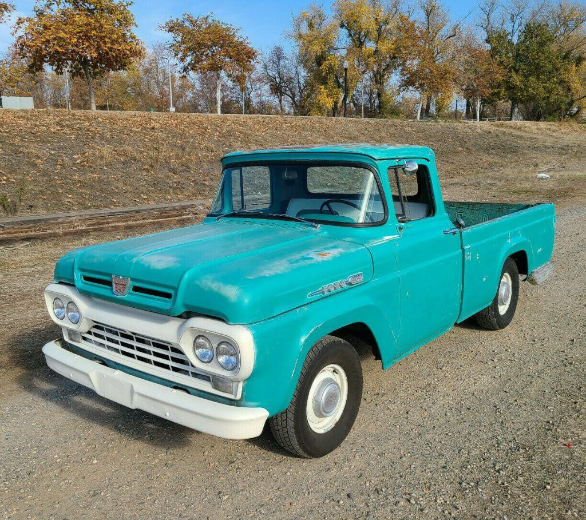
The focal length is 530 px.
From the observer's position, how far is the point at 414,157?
4.18m

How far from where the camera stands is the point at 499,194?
51.5 ft

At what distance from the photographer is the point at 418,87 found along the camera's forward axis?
43.1 meters

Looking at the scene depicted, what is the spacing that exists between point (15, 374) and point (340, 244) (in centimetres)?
299

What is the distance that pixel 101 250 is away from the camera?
3354 mm

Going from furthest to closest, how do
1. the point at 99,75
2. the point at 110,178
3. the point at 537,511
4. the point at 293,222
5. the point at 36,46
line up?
the point at 99,75 → the point at 36,46 → the point at 110,178 → the point at 293,222 → the point at 537,511

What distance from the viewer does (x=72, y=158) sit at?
16.0m

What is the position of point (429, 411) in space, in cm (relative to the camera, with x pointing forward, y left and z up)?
(375, -97, -108)

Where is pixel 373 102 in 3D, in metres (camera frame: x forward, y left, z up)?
(59.28, -9.12, 17.72)

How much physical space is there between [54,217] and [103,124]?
10386 mm

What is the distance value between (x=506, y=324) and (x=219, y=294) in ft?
12.2

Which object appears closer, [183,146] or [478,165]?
[183,146]

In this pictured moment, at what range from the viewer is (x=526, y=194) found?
1559 cm

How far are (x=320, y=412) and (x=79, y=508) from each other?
1409 millimetres

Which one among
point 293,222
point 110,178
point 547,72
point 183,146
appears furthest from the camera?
point 547,72

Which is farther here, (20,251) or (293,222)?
(20,251)

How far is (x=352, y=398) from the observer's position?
11.1 feet

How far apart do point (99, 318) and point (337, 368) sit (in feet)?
4.87

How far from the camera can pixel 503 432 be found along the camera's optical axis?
345 centimetres

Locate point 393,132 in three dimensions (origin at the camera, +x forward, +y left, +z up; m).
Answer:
(29.61, -5.65, 7.18)

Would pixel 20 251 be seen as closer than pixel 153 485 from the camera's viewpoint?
No

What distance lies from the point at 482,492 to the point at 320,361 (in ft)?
3.68

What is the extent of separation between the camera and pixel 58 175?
14.7m
